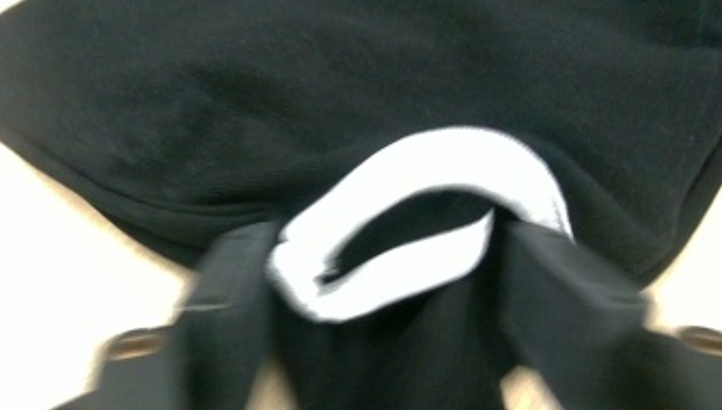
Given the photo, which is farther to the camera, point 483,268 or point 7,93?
point 7,93

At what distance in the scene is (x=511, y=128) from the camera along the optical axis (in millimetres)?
139

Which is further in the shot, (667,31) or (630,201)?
(667,31)

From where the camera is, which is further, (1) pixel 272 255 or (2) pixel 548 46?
(2) pixel 548 46

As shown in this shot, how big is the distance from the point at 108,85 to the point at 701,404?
15.6cm

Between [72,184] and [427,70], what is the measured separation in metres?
0.109

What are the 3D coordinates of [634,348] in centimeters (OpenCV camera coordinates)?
(3.8, 2.0, 6.5)

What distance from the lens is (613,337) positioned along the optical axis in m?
0.065

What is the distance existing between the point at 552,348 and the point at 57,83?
0.155m

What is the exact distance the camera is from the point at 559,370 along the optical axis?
75 mm

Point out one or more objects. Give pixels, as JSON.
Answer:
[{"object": "curled white band", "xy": [414, 225]}]

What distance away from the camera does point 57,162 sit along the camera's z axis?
0.126 meters

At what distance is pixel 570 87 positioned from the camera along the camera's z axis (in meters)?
0.151

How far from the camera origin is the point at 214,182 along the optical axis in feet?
0.389

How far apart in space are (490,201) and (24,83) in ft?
0.474

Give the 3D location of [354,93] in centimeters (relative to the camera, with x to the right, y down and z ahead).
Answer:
(-0.2, -3.3, 14.1)

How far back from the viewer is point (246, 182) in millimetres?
118

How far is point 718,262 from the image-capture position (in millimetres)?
147
